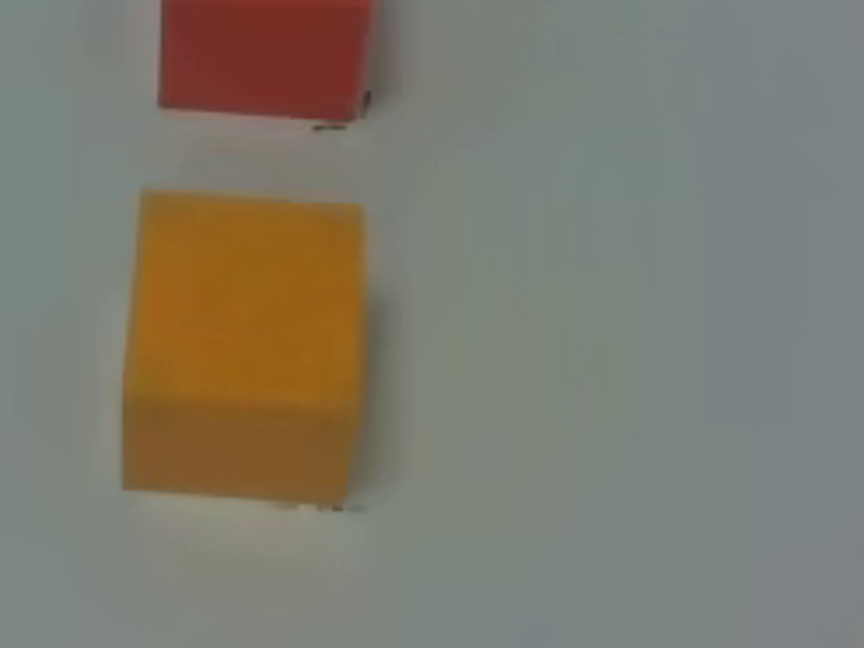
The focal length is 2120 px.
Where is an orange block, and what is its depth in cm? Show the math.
Pixel: (243, 359)
Opposite edges: (234, 494), (260, 201)
Span in pixels = sqrt((260 - 234)^2 + (494 - 201)^2) = 294 px
Actual span ≈ 5.4 cm
Depth = focal length * actual span / span in pixels = 2120 * 5.4 / 294 = 38.9 cm
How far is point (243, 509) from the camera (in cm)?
39.2
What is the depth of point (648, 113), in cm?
44.5
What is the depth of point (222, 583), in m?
0.384
